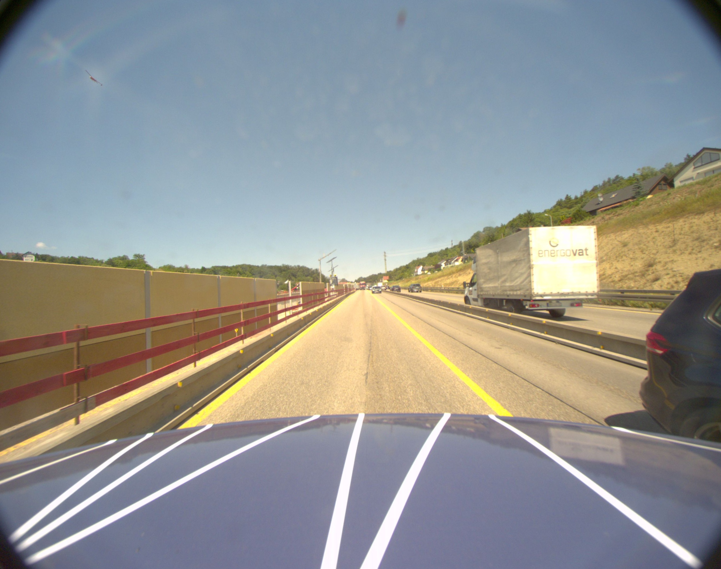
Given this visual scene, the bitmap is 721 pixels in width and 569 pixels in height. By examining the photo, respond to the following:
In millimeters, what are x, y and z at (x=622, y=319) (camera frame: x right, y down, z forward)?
(2403, 294, 2339)

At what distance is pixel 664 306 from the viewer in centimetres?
203

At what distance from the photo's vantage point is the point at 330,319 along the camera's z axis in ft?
42.3

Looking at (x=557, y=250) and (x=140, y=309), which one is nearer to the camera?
(x=557, y=250)

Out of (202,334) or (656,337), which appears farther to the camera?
(202,334)

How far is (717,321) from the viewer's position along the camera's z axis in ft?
7.86

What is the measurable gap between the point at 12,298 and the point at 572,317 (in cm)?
1162

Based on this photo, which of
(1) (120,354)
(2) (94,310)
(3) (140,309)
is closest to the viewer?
(2) (94,310)

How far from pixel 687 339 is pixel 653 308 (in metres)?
0.38

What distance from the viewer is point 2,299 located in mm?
6126

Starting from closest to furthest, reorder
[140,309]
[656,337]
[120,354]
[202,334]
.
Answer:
1. [656,337]
2. [120,354]
3. [140,309]
4. [202,334]

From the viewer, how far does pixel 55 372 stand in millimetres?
7033

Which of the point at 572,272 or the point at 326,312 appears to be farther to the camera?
the point at 326,312

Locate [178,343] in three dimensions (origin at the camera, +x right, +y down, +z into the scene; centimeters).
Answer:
(-844, 257, 1161)

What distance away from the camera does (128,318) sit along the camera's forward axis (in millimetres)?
9305

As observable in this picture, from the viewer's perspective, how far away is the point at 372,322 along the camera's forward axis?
11.2 metres

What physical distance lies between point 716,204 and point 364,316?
85.9 feet

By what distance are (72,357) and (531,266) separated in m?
10.9

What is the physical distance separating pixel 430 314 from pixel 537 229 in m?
6.58

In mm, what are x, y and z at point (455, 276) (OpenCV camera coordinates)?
(20266, -2381, 54780)

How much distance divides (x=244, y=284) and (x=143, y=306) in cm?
834

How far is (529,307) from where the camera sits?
29.7 feet

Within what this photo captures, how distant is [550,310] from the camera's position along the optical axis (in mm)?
8334
